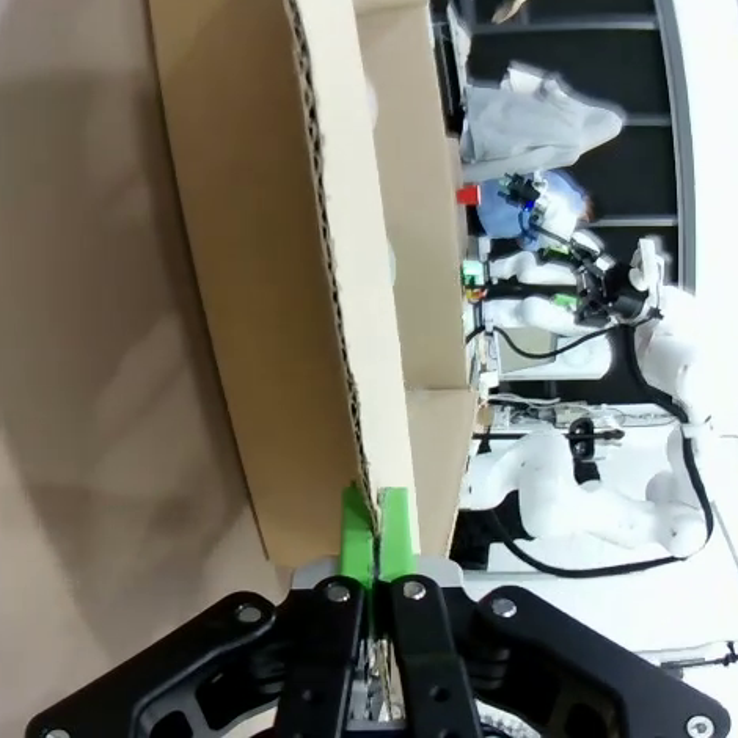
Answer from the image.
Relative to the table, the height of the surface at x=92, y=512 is 0.000 m.
